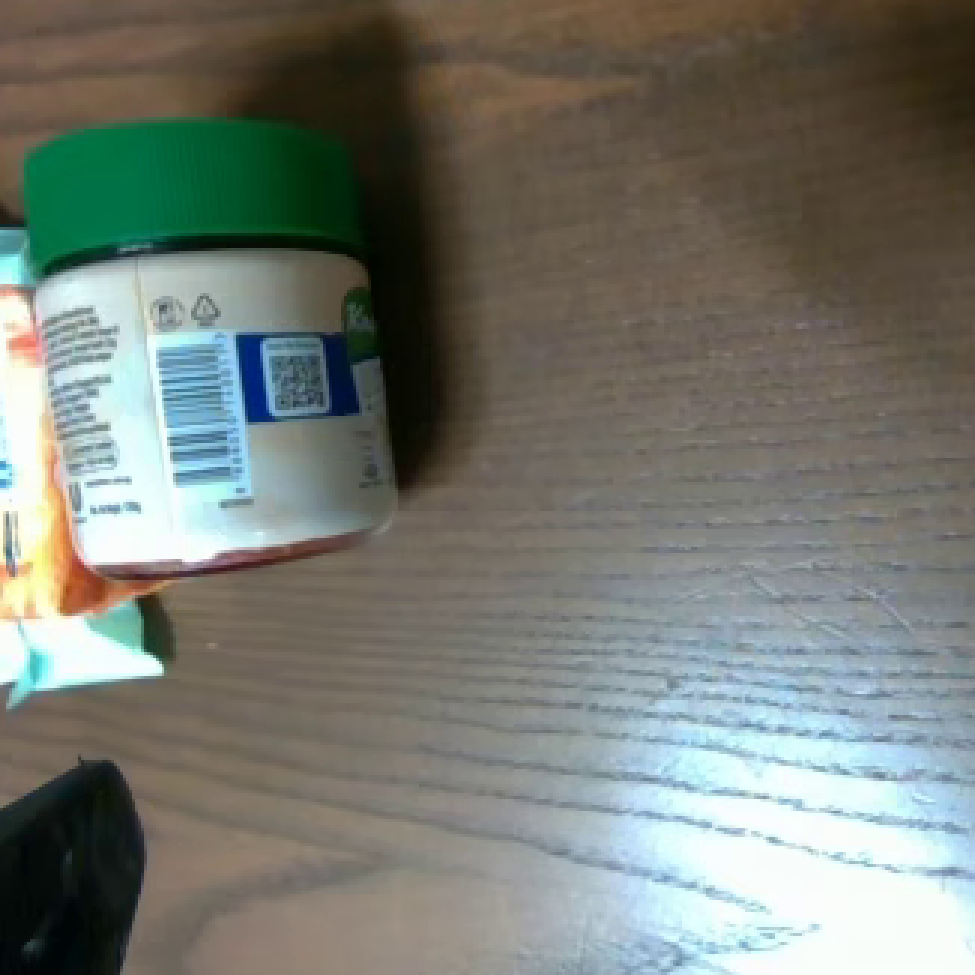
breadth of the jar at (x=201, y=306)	6.2 centimetres
